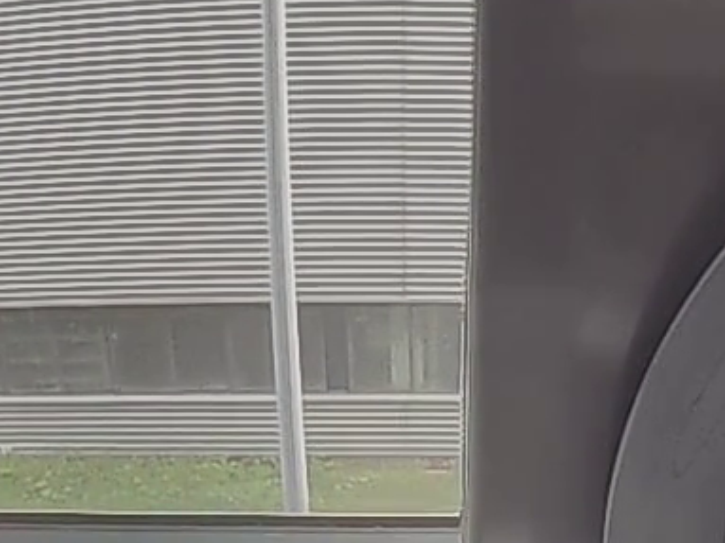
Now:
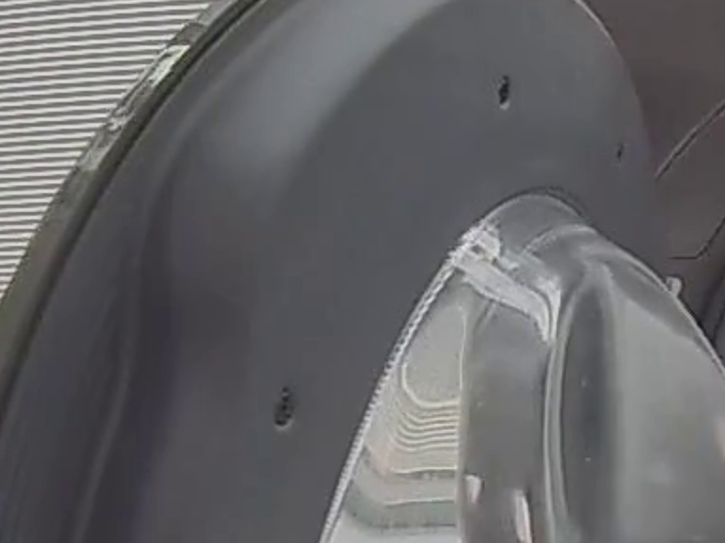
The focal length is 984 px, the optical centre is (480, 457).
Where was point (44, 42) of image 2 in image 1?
out of view
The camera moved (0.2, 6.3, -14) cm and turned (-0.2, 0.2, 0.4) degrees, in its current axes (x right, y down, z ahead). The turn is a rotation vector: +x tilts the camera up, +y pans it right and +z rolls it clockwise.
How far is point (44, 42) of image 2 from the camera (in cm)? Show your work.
In image 1: out of view, so can't triangulate
Depth by eye ≈ 115.7 cm
